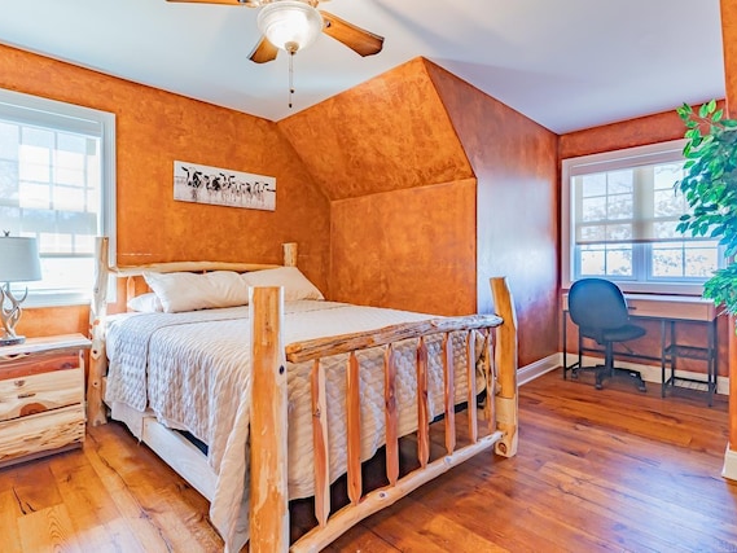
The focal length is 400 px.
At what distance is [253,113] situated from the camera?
365 centimetres

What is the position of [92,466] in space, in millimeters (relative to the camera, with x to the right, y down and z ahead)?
(-1484, 1023, 2141)

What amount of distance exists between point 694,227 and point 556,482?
4.44 feet

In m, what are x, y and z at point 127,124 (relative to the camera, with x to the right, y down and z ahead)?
(-1.78, -1.12, 2.95)

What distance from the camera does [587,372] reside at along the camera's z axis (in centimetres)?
408

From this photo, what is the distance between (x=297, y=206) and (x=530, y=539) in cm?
332

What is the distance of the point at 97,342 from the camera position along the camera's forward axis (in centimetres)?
263

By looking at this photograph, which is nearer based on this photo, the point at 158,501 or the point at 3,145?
the point at 158,501

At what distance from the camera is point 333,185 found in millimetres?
4157

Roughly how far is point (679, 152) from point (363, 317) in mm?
3268

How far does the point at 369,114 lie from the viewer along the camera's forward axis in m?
3.29

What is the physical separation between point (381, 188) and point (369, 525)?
113 inches

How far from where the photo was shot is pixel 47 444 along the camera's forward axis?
219cm

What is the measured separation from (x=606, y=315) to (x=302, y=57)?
3135 mm

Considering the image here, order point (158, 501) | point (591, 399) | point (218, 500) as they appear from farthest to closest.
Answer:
point (591, 399), point (158, 501), point (218, 500)

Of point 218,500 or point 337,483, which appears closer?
point 218,500

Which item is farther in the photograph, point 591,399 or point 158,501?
point 591,399

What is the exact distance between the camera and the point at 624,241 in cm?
402

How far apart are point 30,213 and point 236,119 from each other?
1.73 m

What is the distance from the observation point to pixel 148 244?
3064 millimetres

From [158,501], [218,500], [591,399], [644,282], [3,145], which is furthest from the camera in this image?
[644,282]

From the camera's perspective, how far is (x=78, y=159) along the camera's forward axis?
2777 millimetres

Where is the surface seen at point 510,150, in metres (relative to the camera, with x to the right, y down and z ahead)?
(1.26, -1.12, 3.62)
